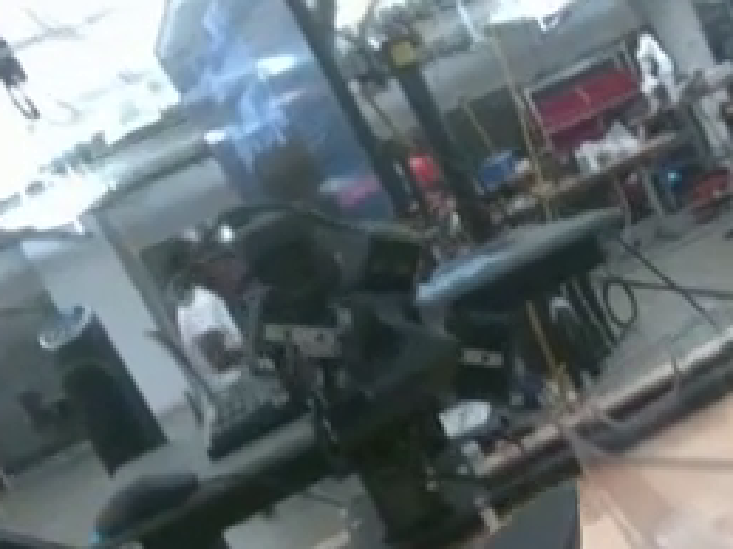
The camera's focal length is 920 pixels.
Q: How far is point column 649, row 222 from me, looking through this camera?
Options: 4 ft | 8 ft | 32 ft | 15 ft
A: 15 ft
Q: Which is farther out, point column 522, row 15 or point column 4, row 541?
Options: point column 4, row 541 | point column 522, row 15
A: point column 522, row 15
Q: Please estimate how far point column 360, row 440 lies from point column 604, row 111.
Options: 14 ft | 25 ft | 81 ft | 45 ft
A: 14 ft
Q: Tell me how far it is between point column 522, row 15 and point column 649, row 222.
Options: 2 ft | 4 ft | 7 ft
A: 4 ft
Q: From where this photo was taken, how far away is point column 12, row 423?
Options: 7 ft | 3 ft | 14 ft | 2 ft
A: 14 ft
